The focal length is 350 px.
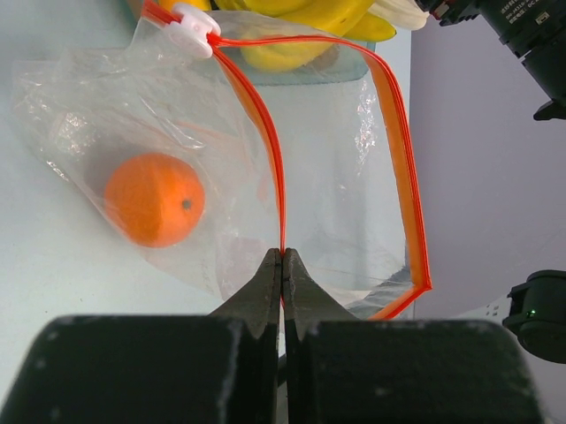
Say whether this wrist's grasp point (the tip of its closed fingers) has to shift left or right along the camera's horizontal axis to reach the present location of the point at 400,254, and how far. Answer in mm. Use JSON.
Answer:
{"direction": "right", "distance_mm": 270}

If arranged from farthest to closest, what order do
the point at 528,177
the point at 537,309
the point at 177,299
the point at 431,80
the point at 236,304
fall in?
the point at 431,80 → the point at 528,177 → the point at 537,309 → the point at 177,299 → the point at 236,304

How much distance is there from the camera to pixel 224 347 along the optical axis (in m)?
0.033

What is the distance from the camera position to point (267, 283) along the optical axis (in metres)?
0.104

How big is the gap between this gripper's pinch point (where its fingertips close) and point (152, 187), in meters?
0.167

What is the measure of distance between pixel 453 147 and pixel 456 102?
0.106 meters

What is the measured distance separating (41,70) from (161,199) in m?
0.121

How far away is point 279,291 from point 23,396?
0.239 feet

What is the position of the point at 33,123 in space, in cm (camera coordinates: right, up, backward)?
(-17.8, 6.4, -24.0)

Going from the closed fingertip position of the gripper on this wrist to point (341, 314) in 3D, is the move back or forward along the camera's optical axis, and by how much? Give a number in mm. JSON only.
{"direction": "back", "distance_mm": 69}

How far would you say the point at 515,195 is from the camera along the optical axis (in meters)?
0.766

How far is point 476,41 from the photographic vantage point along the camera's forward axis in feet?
2.493

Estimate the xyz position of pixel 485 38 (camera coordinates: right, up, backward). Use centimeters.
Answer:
(43.5, 38.6, -74.8)

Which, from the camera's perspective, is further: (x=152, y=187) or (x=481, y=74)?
(x=481, y=74)

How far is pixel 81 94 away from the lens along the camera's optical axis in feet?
0.859

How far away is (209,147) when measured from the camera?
34.4 centimetres

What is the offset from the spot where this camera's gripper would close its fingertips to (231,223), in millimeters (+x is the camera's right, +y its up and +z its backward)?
(-58, 8, -226)

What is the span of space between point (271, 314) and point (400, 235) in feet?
2.503

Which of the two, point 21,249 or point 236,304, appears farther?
point 21,249

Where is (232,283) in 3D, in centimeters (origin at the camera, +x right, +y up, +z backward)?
(-6.1, -7.7, -38.8)

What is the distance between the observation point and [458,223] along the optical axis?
84.9 cm

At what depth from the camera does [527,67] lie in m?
0.262

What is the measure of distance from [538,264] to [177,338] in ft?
3.058

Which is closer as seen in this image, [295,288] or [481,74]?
[295,288]

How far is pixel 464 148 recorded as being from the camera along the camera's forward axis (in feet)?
2.661

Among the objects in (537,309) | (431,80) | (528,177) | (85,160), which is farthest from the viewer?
(431,80)

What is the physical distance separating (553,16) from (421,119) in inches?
25.35
